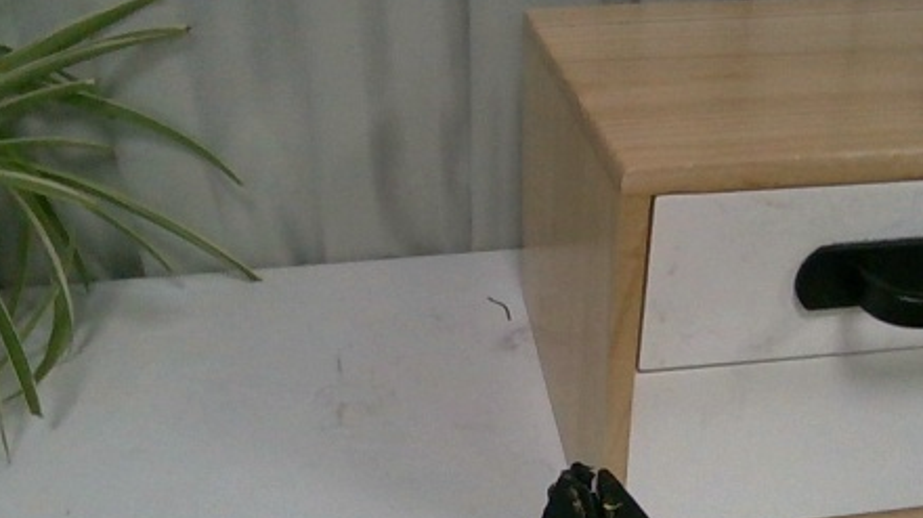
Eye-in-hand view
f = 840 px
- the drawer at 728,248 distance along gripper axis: 0.21 m
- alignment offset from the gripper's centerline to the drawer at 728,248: right 0.08 m / down 0.08 m
